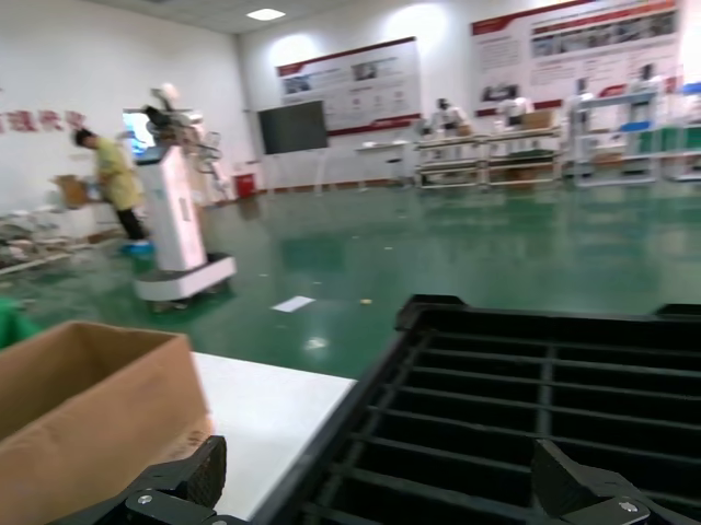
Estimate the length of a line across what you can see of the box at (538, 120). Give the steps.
Actual size ≈ 35.8 cm
Opposite edges: (523, 120), (552, 120)
Size in pixels = 552 − 523 = 29 px
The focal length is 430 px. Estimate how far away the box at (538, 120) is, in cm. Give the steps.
Distance = focal length × actual size ÷ size in pixels = 430 × 35.8 ÷ 29 = 530.8 cm
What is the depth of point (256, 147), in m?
8.05
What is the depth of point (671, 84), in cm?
530.1
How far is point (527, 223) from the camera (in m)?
4.17
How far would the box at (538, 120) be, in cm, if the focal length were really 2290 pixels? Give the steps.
Distance = focal length × actual size ÷ size in pixels = 2290 × 35.8 ÷ 29 = 2827.0 cm
